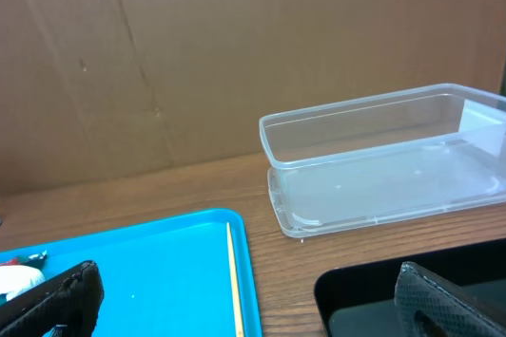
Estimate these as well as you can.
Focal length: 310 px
How far ahead of the fingertips, along the approach axis, is the black tray near (502, 269)? (Unit: centimetres)
14.3 cm
Tell me whether the black tray near (502, 269) sits left of the fingers.
no
